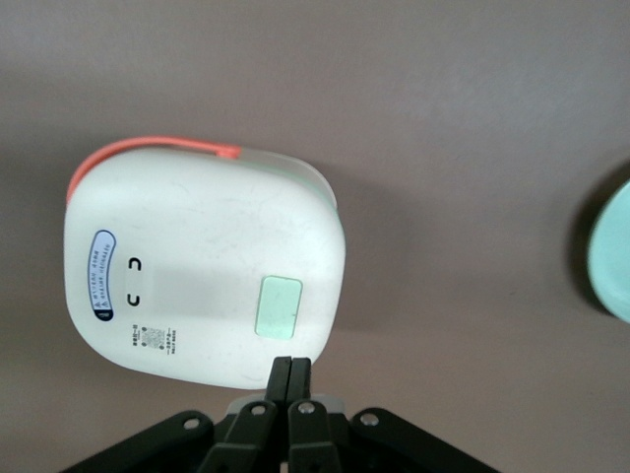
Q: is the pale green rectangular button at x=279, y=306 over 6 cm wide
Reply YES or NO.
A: NO
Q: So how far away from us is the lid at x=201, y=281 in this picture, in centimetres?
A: 24.1 cm
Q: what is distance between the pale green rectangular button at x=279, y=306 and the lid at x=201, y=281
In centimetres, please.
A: 5.2 cm
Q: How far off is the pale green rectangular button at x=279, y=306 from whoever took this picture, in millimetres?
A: 247 mm
